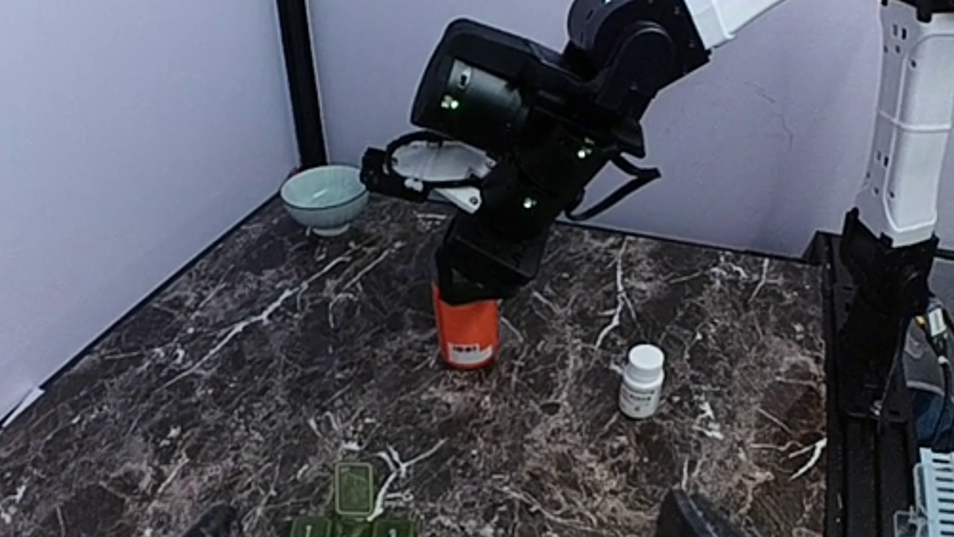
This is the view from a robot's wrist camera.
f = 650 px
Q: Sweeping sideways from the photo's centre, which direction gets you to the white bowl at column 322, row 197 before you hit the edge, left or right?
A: Left.
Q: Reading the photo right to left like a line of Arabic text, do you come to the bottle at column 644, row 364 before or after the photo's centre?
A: Before.
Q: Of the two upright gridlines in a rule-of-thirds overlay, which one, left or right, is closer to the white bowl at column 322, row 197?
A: Left.
